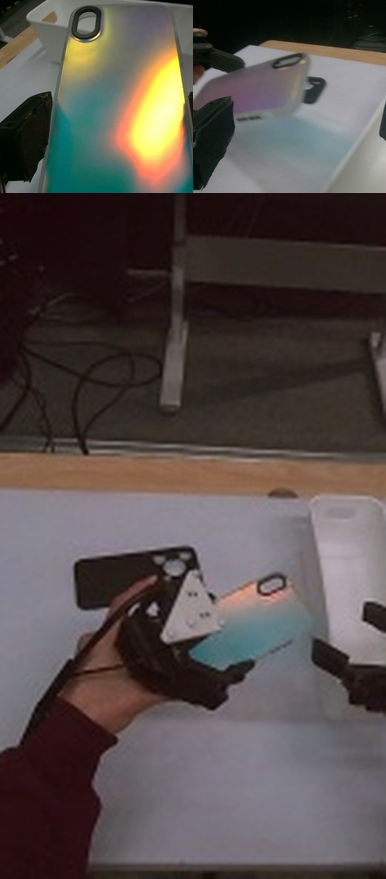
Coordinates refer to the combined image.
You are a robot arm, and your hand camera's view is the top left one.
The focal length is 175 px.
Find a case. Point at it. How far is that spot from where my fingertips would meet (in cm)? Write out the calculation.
Where the fingertips would meet: pixel (117, 108), depth ~ 11.4 cm
Case: pixel (121, 100), depth ~ 8.5 cm
Forward = object depth - fingertip depth = 8.5 - 11.4 = -2.9 cm
Right of the fingertips ~ 0.0 cm
Down from the fingertips ~ -0.6 cm
Distance = sqrt(forward**2 + right**2 + down**2) = sqrt((-2.9)**2 + 0.0**2 + (-0.6)**2) = 3.0 cm
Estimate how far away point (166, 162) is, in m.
0.07
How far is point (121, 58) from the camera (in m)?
0.10
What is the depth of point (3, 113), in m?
0.29
